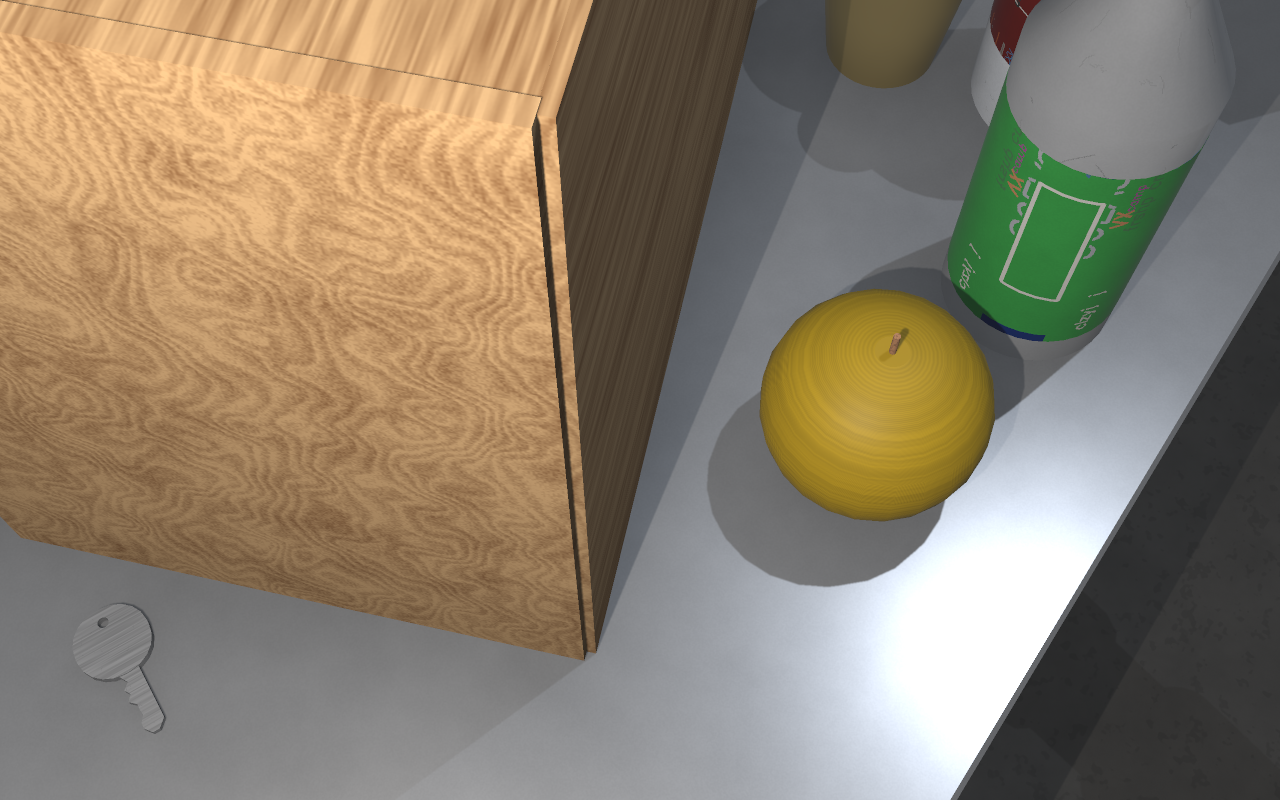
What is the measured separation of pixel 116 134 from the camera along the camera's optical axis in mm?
289

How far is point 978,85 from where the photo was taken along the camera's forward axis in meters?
0.635

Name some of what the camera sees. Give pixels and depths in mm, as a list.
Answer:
- key [120,656]: 520 mm

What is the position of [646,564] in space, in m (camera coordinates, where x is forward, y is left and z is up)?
(0.541, -0.002, -0.061)

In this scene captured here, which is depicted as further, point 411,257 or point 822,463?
point 822,463

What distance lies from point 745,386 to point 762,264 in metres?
0.058

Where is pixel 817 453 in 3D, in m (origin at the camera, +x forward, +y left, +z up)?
(0.500, -0.061, -0.018)

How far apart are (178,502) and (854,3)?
0.334m

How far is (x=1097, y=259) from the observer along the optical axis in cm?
51.8

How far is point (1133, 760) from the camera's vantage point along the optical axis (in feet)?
3.771

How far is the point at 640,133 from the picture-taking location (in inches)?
14.62

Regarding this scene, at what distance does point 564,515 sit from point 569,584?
5.5 cm

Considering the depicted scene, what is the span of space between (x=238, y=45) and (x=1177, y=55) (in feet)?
0.980

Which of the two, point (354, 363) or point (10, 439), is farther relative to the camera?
point (10, 439)

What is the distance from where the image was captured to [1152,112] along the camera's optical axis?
454mm

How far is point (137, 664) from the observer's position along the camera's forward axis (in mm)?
519

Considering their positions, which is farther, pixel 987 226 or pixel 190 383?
pixel 987 226

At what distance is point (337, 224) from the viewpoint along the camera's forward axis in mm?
300
